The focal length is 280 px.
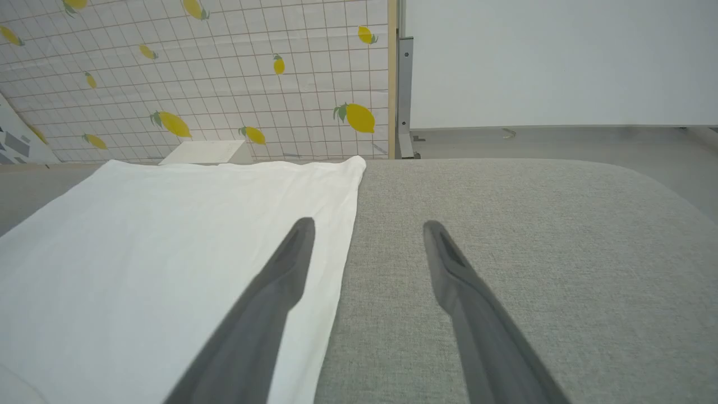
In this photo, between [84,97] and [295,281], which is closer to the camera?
[295,281]

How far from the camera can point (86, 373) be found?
16.1cm

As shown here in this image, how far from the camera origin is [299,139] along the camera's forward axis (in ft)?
2.830

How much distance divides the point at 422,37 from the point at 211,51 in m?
0.586

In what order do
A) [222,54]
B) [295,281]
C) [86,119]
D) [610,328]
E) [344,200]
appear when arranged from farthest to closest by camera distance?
[86,119]
[222,54]
[344,200]
[610,328]
[295,281]

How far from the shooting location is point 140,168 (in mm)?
365

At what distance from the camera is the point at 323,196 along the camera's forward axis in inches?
11.19

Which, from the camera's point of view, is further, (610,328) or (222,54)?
(222,54)

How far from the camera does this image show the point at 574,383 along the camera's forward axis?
0.148 m

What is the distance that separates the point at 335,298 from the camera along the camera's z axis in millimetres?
192

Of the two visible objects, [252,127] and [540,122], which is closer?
[252,127]

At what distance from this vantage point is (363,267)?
21.3cm

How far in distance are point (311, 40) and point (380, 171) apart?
53.0 cm

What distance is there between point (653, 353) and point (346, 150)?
787 millimetres

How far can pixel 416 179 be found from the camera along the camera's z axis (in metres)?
0.306

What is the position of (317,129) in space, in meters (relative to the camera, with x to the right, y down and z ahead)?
(-0.128, -0.215, 0.836)

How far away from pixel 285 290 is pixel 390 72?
0.731 metres

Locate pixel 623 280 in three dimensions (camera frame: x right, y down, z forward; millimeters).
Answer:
(192, 58, 197)

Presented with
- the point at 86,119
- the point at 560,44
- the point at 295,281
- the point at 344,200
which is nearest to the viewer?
the point at 295,281

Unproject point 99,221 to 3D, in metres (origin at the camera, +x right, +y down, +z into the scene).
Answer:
(-0.267, 0.020, 0.273)

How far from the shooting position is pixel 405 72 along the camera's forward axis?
0.854m

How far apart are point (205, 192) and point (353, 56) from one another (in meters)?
0.551

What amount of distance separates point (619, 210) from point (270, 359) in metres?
0.331
